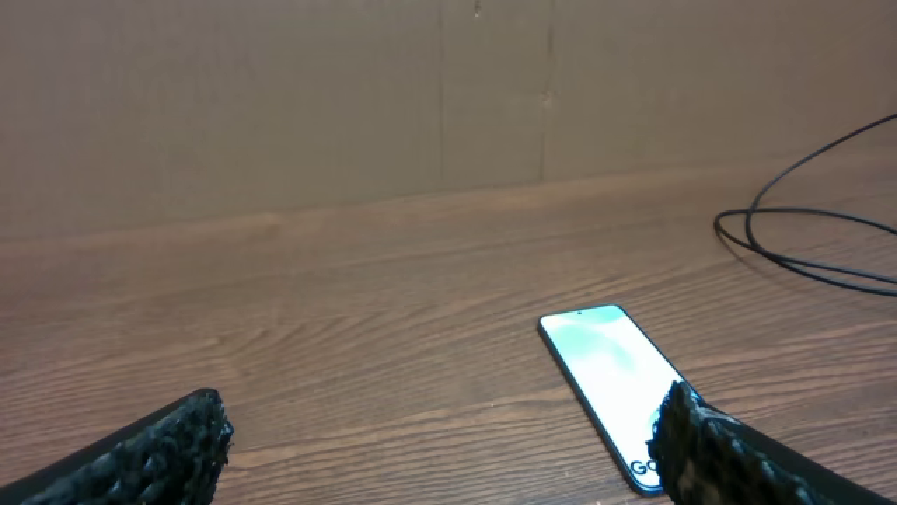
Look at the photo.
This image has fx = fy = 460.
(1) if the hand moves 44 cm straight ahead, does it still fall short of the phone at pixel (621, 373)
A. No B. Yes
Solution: A. No
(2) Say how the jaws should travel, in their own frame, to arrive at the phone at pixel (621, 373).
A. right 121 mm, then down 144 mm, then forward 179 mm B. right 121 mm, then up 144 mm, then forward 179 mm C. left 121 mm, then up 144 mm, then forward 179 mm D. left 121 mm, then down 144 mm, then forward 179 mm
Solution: A. right 121 mm, then down 144 mm, then forward 179 mm
